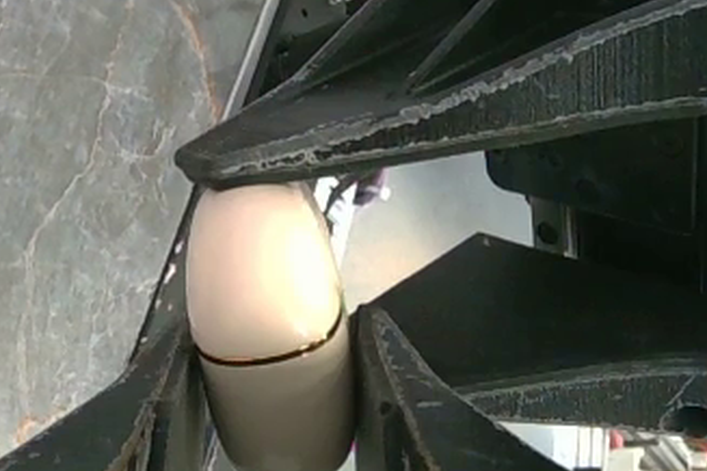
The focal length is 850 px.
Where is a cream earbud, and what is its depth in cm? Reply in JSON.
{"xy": [264, 301], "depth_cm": 11.6}
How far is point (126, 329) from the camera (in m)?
0.420
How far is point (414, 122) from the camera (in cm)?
12.8
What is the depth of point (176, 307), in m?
0.448
